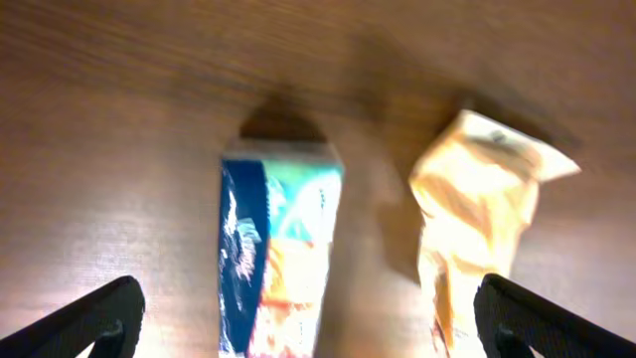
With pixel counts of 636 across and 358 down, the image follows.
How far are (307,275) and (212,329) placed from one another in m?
0.145

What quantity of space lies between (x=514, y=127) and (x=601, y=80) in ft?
0.232

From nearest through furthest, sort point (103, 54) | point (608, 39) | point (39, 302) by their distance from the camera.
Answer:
1. point (103, 54)
2. point (608, 39)
3. point (39, 302)

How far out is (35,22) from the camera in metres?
0.199

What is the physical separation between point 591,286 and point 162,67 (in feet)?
1.428

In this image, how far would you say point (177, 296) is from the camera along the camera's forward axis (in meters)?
0.286

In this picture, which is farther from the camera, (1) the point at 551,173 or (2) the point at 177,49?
(1) the point at 551,173

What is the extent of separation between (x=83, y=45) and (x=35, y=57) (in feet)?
0.106

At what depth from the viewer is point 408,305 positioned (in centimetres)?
31.1

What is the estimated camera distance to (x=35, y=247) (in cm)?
25.7

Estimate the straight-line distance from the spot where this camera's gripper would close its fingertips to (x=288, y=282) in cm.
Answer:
13.3

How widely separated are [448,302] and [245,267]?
5.87 inches

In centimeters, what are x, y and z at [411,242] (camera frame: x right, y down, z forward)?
(8.2, 5.5, 28.3)

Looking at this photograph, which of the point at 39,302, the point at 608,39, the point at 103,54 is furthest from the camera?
the point at 39,302

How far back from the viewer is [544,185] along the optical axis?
0.272m

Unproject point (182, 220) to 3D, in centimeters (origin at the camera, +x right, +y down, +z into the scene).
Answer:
(-10.9, 3.2, 25.8)

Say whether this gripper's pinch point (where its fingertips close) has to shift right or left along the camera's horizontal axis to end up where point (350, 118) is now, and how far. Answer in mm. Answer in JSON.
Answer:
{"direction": "right", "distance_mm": 24}

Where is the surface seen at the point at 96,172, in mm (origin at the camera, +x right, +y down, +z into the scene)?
(-165, -5, 238)

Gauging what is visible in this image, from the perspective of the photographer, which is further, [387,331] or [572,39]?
[387,331]

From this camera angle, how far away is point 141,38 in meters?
0.206

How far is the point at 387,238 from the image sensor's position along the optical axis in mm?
279

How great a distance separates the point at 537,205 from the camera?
28.0 cm

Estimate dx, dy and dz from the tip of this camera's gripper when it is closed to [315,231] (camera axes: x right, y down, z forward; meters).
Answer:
(-0.001, -0.001, 0.113)

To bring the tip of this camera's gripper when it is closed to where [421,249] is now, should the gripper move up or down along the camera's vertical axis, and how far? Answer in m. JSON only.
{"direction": "down", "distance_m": 0.026}

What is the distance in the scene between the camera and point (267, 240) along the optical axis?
8.06 inches

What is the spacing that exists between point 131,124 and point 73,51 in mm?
55

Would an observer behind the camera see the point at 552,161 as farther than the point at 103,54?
Yes
